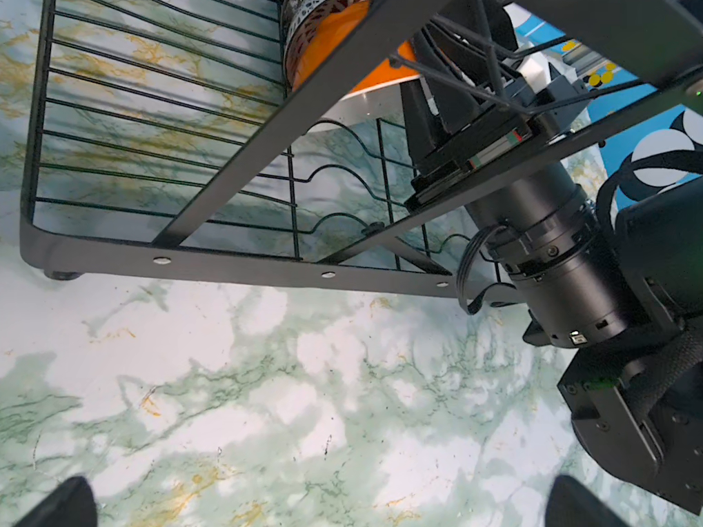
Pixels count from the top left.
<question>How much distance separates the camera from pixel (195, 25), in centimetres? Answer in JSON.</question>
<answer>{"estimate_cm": 32.7}</answer>
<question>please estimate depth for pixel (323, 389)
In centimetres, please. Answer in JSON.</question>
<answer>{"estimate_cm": 32.0}</answer>
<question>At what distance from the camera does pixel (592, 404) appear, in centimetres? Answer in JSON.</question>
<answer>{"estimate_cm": 26.3}</answer>
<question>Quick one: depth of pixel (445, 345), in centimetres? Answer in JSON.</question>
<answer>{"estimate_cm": 40.6}</answer>
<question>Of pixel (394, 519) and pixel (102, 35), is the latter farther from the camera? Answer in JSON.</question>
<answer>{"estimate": false}</answer>
